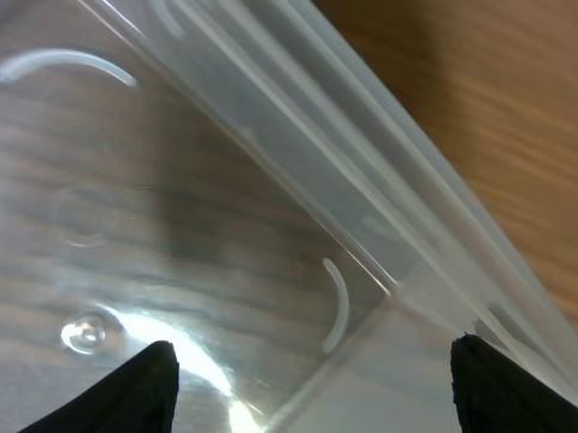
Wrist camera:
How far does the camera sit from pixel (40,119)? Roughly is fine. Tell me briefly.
By my estimate, pixel (40,119) is 13 centimetres from the camera.
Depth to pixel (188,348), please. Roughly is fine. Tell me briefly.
The depth at pixel (188,348) is 15 centimetres.
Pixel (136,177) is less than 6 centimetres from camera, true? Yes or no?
no
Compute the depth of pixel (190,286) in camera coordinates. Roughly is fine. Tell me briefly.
The camera is separated from pixel (190,286) by 15 centimetres.
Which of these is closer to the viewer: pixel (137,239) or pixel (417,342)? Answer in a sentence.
Between pixel (417,342) and pixel (137,239), the nearer to the camera turns out to be pixel (137,239).
